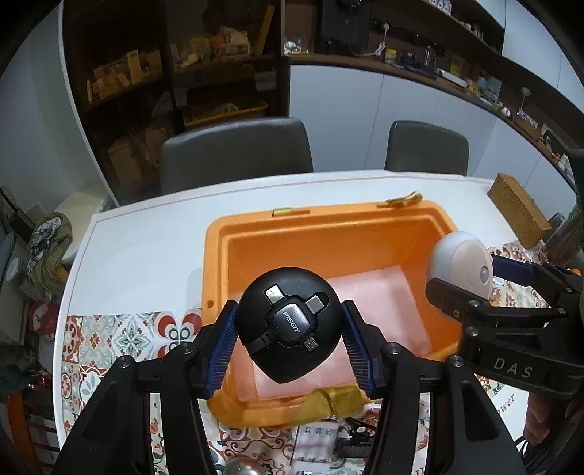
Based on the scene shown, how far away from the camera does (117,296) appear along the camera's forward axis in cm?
31.7

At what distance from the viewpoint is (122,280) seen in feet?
1.108

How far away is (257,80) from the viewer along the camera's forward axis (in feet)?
3.285

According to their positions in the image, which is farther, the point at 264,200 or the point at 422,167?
the point at 422,167

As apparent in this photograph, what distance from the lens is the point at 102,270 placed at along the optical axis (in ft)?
1.140

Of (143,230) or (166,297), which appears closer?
(166,297)

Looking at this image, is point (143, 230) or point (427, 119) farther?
point (427, 119)

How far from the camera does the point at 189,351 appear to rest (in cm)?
7.1

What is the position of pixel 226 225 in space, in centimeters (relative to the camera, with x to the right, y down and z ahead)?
(-6.5, -2.4, 22.4)

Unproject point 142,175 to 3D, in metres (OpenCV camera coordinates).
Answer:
(-0.730, -0.361, 0.897)

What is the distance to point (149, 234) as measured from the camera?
15.99 inches

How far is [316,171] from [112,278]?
881mm

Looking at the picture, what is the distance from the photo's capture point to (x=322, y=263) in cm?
29.8

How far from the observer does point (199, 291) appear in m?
0.335

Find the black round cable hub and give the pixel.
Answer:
[290,329]

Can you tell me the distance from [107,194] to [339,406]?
1.340 m

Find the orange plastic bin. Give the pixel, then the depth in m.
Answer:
(329, 234), 0.252 m

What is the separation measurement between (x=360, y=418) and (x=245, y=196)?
0.460 meters

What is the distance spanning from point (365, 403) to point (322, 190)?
0.438 m
